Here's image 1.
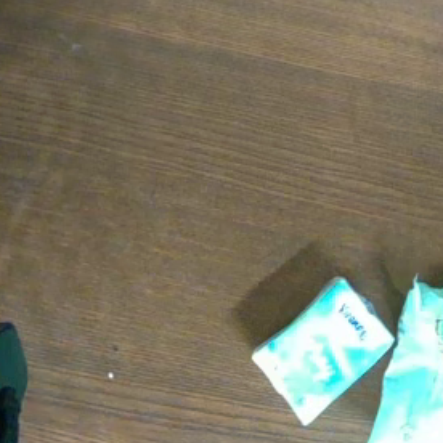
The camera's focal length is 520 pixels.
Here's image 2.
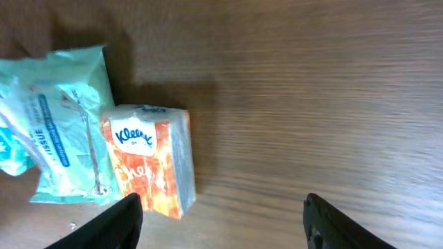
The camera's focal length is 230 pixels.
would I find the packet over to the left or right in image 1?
right

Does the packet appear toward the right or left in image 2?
left

